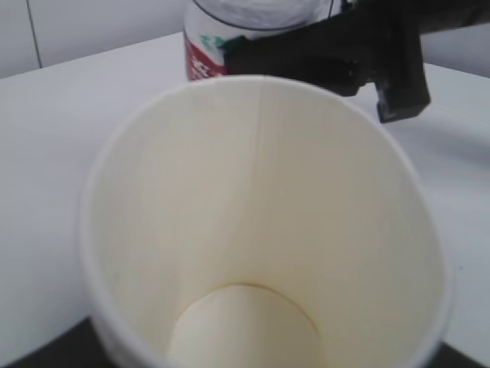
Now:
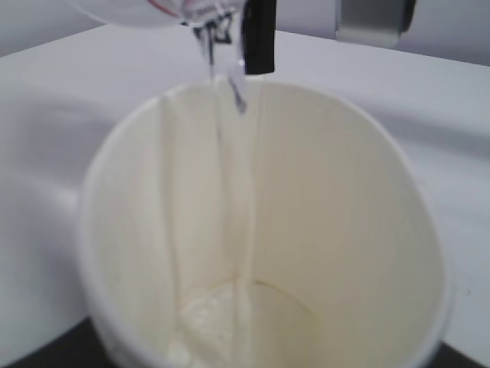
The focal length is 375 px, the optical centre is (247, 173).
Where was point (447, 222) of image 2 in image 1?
out of view
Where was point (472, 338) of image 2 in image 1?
out of view
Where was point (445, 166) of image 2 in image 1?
out of view
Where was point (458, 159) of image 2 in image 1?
out of view
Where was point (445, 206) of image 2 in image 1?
out of view
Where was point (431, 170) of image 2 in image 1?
out of view
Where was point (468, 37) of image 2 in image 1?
out of view
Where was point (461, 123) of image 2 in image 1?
out of view
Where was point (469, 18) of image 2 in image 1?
out of view
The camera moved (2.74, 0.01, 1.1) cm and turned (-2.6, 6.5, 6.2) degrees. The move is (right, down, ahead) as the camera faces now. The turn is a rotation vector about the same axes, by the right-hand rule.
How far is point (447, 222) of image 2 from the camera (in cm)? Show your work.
In image 1: out of view, so can't triangulate
Depth by eye ≈ 31.5 cm
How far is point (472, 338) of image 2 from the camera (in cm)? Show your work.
In image 1: out of view, so can't triangulate
Depth by eye ≈ 22.5 cm
